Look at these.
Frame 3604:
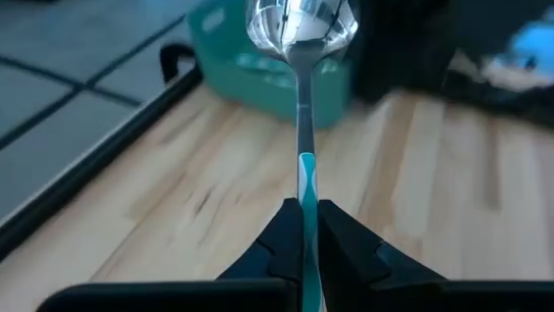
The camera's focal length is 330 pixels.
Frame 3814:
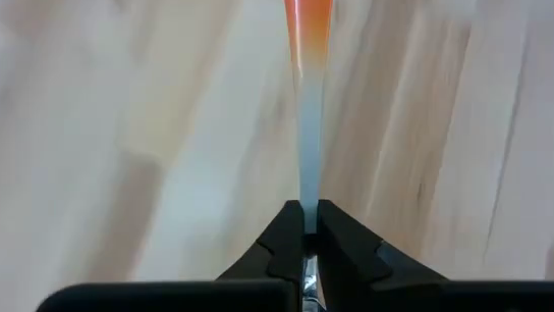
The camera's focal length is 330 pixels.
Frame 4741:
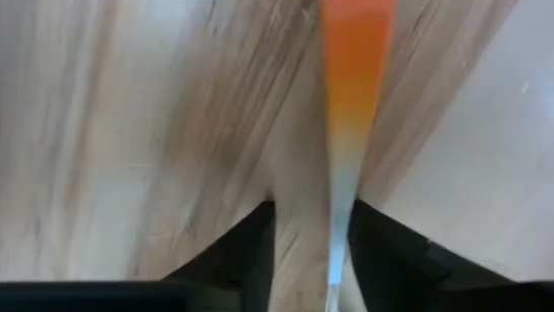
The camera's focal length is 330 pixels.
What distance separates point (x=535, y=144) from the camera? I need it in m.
about 0.093 metres

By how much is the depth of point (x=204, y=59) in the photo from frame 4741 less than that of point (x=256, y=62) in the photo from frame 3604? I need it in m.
0.528 metres

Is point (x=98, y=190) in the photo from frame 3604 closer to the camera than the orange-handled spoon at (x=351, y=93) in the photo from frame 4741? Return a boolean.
false

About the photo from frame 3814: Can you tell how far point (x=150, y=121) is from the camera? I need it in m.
about 0.222 metres

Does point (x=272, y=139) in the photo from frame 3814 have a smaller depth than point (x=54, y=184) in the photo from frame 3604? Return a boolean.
true

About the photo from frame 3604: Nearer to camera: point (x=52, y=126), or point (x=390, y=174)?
point (x=390, y=174)

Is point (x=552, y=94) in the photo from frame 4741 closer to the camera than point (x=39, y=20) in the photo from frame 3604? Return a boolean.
true

